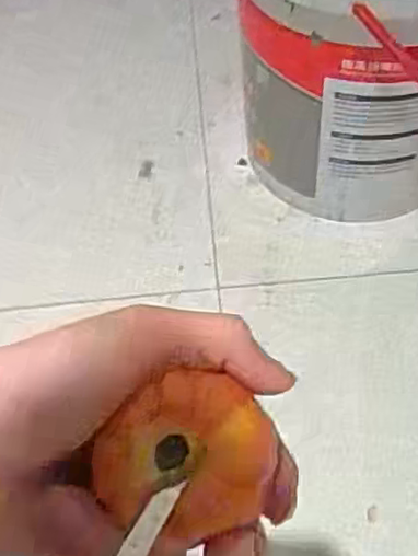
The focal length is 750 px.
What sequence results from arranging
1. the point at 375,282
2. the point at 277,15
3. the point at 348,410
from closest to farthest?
the point at 277,15, the point at 348,410, the point at 375,282

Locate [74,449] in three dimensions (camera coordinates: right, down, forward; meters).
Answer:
(-0.041, 0.052, 0.239)

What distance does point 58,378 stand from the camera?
237 mm

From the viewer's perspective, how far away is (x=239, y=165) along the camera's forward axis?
0.94 meters

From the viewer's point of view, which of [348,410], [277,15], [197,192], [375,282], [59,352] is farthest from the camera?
[197,192]

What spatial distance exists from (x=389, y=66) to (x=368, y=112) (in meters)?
0.07

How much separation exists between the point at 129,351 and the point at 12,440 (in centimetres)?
4.4

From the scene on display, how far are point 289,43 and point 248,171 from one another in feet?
0.84

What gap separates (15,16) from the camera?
3.578 ft

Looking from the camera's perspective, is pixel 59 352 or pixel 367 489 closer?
pixel 59 352

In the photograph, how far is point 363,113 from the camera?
72.9cm

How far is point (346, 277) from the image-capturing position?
2.796ft

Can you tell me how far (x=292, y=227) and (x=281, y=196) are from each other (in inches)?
1.61

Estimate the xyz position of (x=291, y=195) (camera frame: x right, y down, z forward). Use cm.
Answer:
(9.8, -9.8, 87.9)

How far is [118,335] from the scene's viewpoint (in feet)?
0.79

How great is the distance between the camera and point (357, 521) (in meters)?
0.71

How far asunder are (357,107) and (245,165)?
0.23 metres

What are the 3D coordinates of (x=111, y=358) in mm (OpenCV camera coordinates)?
(-31, 25, 240)

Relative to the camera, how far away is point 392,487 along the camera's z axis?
0.72 meters

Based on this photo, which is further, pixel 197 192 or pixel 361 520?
pixel 197 192

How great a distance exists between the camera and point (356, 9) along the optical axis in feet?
2.00

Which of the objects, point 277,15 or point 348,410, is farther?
point 348,410
